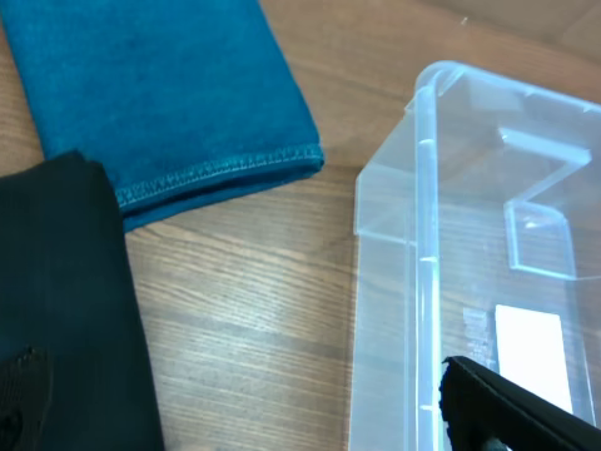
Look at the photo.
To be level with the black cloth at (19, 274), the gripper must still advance 15cm.
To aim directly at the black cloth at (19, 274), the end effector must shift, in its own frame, down.
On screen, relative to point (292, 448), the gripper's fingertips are higher.
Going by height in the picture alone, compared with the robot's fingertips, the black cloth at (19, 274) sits higher.
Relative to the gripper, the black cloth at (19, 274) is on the left.
